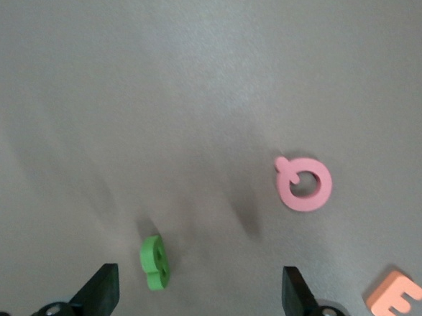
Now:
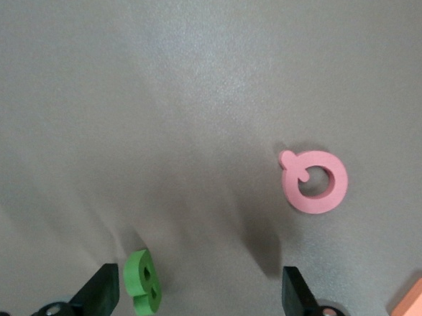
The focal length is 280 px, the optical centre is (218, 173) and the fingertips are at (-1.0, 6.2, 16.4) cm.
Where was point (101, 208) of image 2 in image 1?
[121, 197]
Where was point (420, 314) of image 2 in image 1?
[390, 302]
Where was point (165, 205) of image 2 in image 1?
[176, 198]
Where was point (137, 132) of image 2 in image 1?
[156, 136]
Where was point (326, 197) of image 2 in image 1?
[313, 198]
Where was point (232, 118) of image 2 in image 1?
[236, 126]
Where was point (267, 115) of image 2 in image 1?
[266, 125]
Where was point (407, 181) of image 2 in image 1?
[384, 187]
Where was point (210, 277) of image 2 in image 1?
[212, 261]
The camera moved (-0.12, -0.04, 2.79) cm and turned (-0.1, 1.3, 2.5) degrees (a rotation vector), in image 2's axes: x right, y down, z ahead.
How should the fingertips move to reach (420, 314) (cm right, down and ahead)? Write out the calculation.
In image 1: (390, 302)
Lens distortion: small
Without the rotation = (390, 302) rotated by (0.1, -1.3, -2.5) degrees = (387, 292)
Parallax in x = 387 − 420 = -33 px
Pixels from centre = 387 − 218 = 169 px
Depth = (focal length × move right − pixels from centre × move ahead) / parallax = (280 × (-0.12) − 169 × 2.79) / (-33) = (-33.6 − 471.51) / (-33) = -505.11 / (-33) = 15.3 cm
Right of the camera = (x − centre x) × depth / focal length = (420 − 218) × 15.3 / 280 = 11.0 cm
Down from the camera = (y − centre y) × depth / focal length = (314 − 173) × 15.3 / 280 = 7.7 cm
From the fingertips = (right, down, depth) − fingertips = (11.0, 7.7, 15.3) − (-1.0, 6.2, 16.4) = (12.0, 1.5, -1.1) cm
Between the fingers? no
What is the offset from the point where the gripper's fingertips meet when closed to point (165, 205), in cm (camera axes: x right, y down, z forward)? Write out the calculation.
In image 1: (176, 198)
Lens distortion: small
Without the rotation = (176, 198) rotated by (0.1, -1.3, -2.5) degrees = (171, 200)
Parallax in x = 171 − 165 = 6 px, too small to triangulate
Depth ≈ 15.6 cm
Right of the camera = (x − centre x) × depth / focal length = (165 − 218) × 15.6 / 280 = -3.0 cm
Down from the camera = (y − centre y) × depth / focal length = (205 − 173) × 15.6 / 280 = 1.8 cm
From the fingertips = (right, down, depth) − fingertips = (-3.0, 1.8, 15.6) − (-1.0, 6.2, 16.4) = (-2.0, -4.4, -0.8) cm
Between the fingers? no
